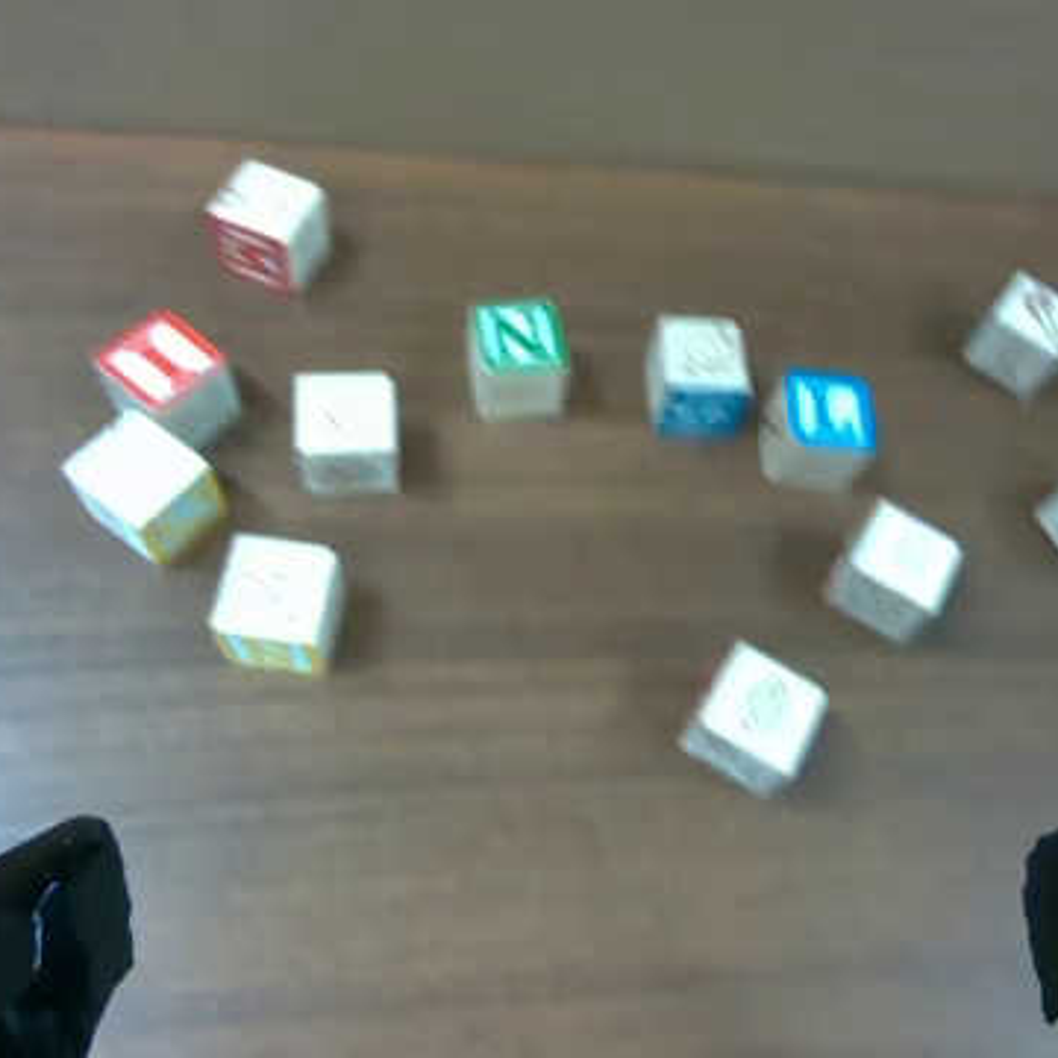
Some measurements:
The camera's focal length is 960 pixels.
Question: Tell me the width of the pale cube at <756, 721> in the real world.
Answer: 3.4 cm

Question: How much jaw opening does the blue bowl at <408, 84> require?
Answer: can't see any blue bowl

